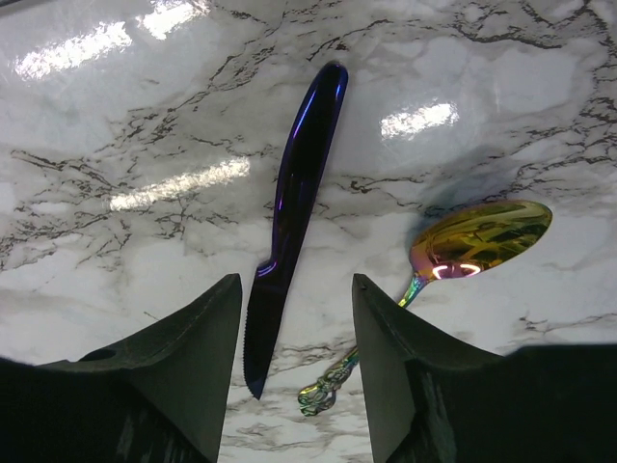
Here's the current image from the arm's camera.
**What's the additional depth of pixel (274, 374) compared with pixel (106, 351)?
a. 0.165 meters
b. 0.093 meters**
a.

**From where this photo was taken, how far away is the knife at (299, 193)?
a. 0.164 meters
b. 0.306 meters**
a.

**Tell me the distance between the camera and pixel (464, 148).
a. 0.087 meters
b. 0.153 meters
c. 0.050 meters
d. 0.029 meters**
b.

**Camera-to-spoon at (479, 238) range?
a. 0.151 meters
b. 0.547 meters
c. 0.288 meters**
a.

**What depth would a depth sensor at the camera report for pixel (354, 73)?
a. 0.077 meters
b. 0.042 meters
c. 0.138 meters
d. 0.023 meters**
c.

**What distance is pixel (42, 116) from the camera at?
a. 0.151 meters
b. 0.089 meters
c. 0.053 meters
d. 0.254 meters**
a.

